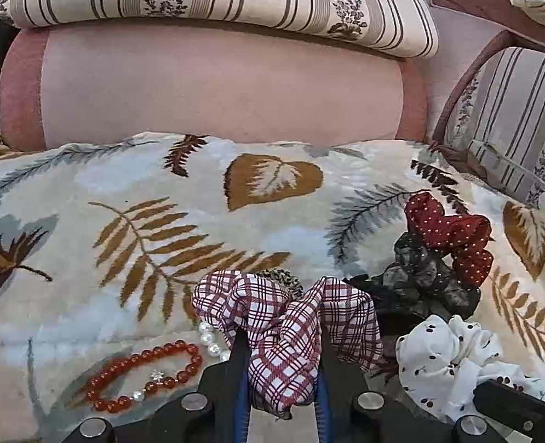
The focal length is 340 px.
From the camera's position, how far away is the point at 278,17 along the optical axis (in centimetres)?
42.0

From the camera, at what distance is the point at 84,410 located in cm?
15.0

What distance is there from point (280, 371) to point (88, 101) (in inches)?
18.96

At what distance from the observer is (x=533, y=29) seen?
1.514 ft

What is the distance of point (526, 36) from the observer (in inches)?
19.09

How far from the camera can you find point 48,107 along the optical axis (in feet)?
1.304

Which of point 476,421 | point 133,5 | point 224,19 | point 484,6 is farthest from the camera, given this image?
point 484,6

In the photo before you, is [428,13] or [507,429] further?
[428,13]

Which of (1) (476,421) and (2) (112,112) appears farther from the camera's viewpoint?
(2) (112,112)

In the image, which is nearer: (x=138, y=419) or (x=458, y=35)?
(x=138, y=419)

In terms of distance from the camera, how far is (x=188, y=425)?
0.214 ft

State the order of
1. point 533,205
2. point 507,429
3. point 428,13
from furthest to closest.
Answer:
point 428,13, point 533,205, point 507,429

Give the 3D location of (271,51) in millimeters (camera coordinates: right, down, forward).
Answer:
(-3, -268, 483)

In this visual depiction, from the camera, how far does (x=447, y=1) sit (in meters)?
0.676

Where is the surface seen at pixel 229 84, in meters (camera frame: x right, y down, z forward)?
(-0.066, -0.210, 0.482)

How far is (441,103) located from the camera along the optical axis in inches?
24.98

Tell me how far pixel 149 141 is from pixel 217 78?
0.138m

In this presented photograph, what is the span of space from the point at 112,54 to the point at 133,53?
3.1 centimetres

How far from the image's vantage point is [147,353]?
192 mm

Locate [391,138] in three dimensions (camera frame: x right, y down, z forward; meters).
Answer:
(0.229, -0.163, 0.613)

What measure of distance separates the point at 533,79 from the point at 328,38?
0.400 meters

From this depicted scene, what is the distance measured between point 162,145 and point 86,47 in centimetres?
19.9

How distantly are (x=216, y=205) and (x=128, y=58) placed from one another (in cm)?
28.4
